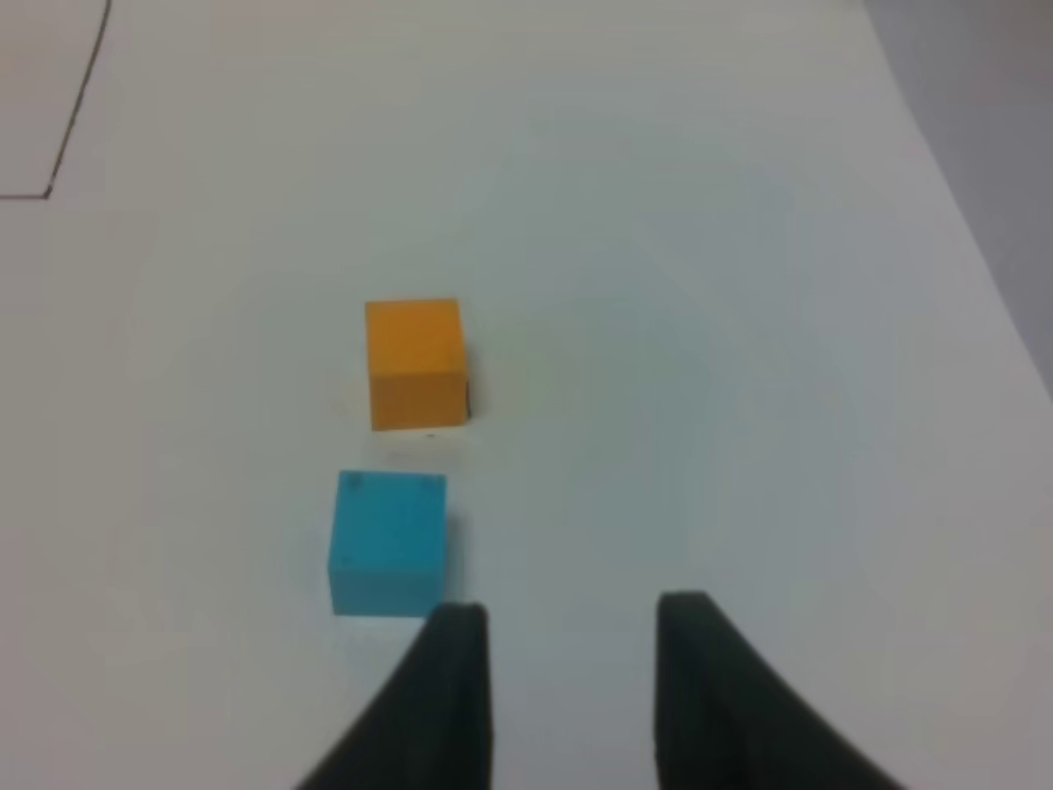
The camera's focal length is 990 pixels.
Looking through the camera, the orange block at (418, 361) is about 40.5cm away.
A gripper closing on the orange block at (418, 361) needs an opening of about 3.9cm.
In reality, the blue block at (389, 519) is 4.0cm wide.
